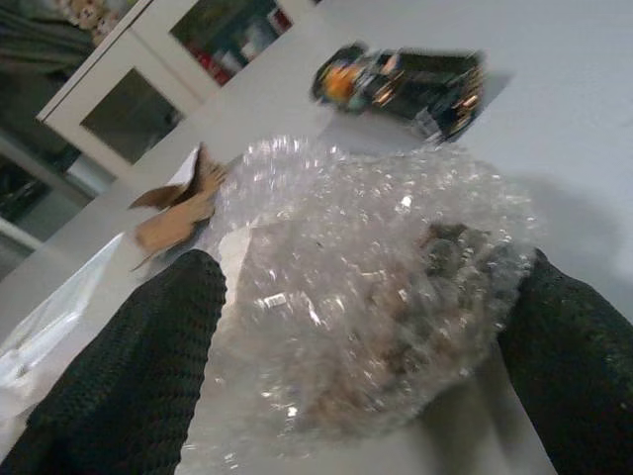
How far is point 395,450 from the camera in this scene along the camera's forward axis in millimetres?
96

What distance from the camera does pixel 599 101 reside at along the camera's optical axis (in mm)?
130

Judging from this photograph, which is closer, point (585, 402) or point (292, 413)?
point (585, 402)

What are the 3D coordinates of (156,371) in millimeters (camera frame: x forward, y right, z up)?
(68, -28, -23)

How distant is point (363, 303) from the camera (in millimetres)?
85

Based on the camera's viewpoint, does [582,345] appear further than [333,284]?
No

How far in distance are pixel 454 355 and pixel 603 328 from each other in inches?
1.02

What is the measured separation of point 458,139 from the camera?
0.563ft

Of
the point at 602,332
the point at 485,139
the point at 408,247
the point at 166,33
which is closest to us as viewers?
the point at 602,332

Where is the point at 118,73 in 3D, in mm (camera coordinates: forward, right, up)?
(940, -472, 383)

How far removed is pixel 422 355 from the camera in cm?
7.9

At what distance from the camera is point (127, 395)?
61mm

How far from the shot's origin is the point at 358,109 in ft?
0.703

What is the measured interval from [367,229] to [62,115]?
1.129 metres

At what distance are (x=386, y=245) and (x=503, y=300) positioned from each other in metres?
0.025

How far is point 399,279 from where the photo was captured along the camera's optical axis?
82 millimetres

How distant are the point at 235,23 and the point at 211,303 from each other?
1026mm

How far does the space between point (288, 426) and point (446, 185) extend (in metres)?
0.067

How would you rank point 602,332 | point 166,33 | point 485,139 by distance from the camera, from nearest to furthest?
point 602,332 → point 485,139 → point 166,33

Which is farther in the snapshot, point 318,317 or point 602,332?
point 318,317

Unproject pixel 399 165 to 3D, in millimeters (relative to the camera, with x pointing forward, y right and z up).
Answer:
(94, 18, 17)

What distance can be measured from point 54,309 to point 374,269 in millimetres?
299

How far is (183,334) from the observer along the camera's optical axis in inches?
3.03
